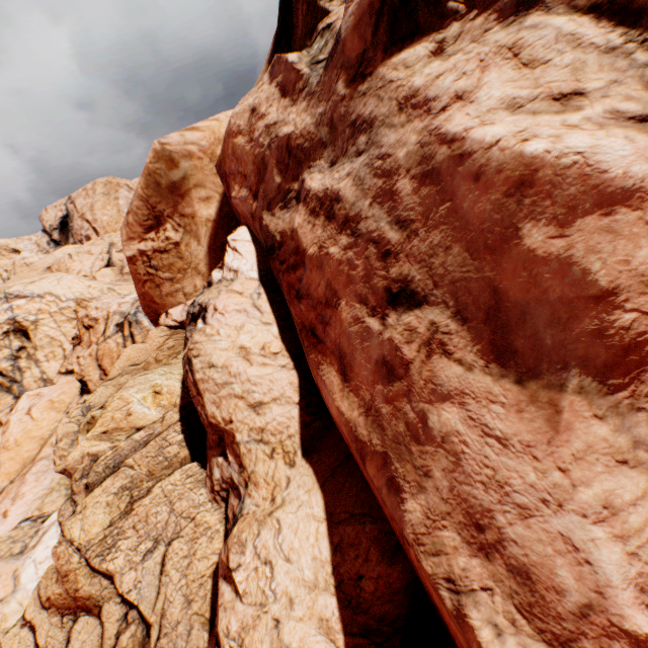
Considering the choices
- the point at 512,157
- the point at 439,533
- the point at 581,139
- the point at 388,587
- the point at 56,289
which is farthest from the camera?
the point at 56,289

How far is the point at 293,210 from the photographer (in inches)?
128

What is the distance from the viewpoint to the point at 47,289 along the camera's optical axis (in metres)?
34.2

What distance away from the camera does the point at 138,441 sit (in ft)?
13.8

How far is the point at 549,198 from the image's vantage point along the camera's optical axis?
1.36 m

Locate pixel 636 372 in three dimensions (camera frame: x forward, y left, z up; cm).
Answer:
(118, -113, -17)

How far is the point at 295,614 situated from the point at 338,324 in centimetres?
218

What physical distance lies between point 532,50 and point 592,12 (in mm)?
271

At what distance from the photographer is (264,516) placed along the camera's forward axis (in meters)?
2.77

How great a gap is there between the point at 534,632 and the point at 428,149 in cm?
236

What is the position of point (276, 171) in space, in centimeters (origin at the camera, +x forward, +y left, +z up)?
(357, 52, 168)

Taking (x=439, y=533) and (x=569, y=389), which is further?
(x=439, y=533)

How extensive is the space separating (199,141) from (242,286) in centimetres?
318

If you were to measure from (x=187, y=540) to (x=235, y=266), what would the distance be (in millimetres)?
3053

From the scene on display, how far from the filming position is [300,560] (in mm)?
2555

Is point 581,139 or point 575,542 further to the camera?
point 581,139

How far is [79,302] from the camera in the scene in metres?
34.9

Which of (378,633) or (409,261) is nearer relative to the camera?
(409,261)

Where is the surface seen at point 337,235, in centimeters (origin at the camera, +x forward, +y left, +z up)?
(253, -11, 69)

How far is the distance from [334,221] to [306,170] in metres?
0.89

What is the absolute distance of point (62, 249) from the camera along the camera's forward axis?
56.2 meters

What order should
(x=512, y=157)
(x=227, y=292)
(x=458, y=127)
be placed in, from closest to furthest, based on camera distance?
(x=512, y=157) → (x=458, y=127) → (x=227, y=292)

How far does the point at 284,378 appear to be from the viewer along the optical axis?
127 inches
